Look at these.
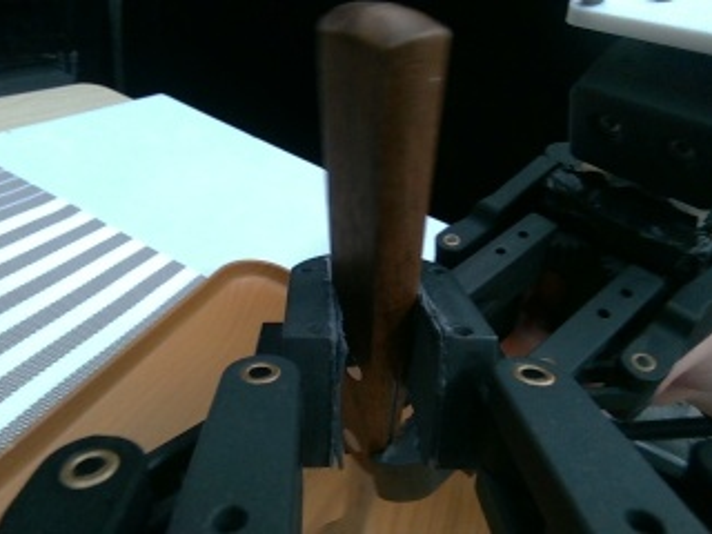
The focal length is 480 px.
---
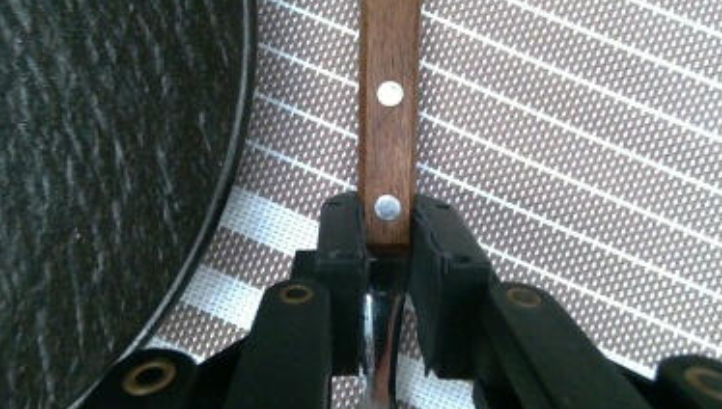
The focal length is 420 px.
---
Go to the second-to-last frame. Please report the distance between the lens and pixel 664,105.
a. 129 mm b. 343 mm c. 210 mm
a.
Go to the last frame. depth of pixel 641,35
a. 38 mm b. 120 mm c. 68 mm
b.
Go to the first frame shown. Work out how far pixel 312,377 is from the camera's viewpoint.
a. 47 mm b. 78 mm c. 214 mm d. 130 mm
b.
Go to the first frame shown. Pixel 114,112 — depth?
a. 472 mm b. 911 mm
a.
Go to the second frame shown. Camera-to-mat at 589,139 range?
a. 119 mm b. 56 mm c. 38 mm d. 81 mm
a.
